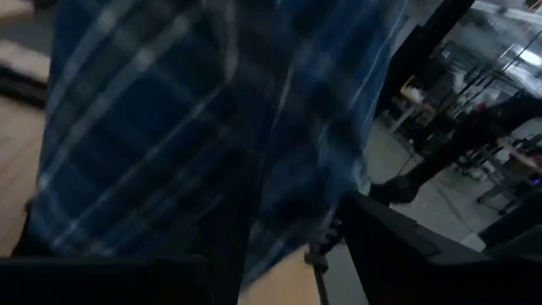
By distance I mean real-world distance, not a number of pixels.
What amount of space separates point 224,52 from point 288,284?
50.4 cm

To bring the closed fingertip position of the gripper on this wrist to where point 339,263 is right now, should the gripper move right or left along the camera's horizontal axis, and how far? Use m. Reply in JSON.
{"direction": "right", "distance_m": 0.437}

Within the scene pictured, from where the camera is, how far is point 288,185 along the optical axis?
102 millimetres

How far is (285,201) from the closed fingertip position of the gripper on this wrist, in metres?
0.007

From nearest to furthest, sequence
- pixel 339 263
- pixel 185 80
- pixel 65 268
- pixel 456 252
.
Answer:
pixel 65 268 < pixel 456 252 < pixel 185 80 < pixel 339 263

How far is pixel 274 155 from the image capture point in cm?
10.2

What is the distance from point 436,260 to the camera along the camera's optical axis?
0.056 meters

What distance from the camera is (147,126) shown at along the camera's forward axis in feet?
0.358

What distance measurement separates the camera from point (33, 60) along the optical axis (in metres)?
0.601

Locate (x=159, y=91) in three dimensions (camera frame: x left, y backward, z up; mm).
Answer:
(43, -104, 24)

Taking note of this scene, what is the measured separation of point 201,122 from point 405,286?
0.275ft

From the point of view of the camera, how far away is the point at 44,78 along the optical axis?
0.571 meters

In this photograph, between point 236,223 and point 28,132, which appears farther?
point 28,132

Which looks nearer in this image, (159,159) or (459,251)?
(459,251)

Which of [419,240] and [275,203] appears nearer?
[419,240]

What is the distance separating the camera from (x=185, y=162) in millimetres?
112

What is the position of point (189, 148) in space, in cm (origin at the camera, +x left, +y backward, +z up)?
(3.3, -11.0, 0.3)

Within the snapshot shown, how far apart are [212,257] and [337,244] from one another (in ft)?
2.763

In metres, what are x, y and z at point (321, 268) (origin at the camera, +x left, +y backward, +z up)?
(-0.103, -0.582, -0.243)

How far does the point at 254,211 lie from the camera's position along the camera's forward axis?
108mm

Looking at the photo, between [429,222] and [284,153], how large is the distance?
3435 millimetres

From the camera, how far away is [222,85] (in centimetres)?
10.0

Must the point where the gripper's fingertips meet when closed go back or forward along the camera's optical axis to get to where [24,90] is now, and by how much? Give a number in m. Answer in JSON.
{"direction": "forward", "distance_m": 0.409}

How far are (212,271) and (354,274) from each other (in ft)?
6.640

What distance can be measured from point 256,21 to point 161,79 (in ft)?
0.138

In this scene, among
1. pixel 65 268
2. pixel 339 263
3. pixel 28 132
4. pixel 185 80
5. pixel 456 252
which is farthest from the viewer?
pixel 339 263

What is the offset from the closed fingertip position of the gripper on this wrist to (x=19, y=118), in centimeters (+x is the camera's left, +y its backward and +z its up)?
(45.9, -37.2, 8.4)
